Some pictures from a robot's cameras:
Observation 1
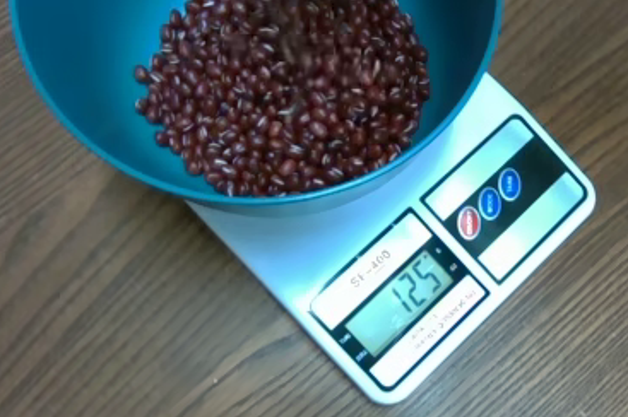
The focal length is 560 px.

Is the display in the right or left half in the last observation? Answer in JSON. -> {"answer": "right"}
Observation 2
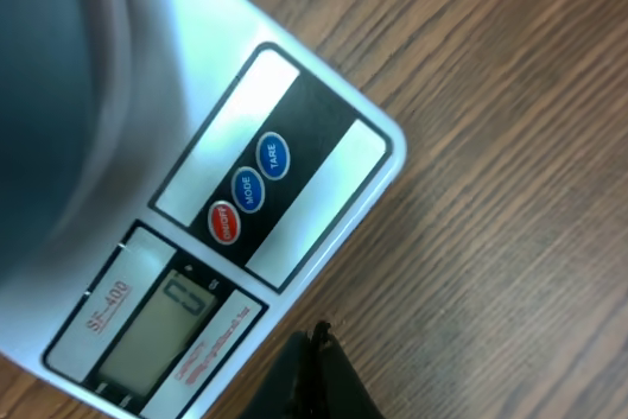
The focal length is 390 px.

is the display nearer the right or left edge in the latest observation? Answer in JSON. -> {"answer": "left"}
